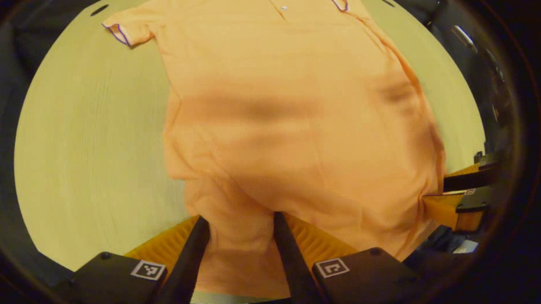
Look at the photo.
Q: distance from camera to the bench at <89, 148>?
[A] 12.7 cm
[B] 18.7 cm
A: [A]
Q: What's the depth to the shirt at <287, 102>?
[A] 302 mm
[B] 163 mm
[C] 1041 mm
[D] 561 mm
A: [B]
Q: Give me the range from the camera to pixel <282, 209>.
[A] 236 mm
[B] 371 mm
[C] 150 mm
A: [C]
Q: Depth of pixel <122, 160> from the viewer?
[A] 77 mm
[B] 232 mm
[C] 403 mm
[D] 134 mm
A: [D]
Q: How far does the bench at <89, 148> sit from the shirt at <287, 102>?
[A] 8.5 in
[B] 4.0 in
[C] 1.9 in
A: [A]
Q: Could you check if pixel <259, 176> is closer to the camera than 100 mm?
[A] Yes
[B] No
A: [B]
